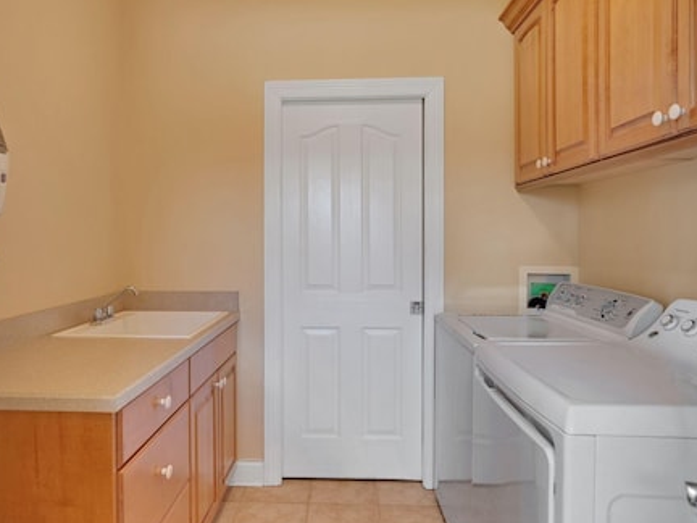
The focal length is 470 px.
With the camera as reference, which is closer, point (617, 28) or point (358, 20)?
point (617, 28)

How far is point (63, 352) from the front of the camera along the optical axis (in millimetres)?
1487

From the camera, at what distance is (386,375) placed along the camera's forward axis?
2503mm

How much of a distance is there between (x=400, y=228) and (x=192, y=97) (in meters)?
1.27

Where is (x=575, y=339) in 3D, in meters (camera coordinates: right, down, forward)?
(0.78, 0.27, 1.72)

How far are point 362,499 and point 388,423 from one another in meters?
0.38

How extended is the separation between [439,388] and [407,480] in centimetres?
58

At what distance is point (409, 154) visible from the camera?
244 cm

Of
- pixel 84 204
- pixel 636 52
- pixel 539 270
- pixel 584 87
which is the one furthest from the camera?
pixel 539 270

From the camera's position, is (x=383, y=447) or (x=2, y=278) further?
(x=383, y=447)

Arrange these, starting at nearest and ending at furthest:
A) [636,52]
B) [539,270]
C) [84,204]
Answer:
[636,52] < [84,204] < [539,270]

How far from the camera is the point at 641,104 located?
53.6 inches

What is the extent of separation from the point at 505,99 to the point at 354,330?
139 centimetres

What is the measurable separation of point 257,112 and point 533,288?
1.65 m

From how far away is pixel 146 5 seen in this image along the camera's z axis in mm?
2328

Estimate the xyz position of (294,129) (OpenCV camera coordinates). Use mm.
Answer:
(-286, -688, 2417)

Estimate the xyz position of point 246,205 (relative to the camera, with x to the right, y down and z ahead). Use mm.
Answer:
(-532, -289, 2387)

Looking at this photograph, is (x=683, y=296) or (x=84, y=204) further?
(x=84, y=204)

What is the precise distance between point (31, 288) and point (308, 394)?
4.58ft

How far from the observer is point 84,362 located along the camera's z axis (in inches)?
53.9

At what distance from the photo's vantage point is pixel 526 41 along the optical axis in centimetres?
213

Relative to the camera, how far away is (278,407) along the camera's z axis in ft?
8.01

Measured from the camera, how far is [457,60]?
2364 mm
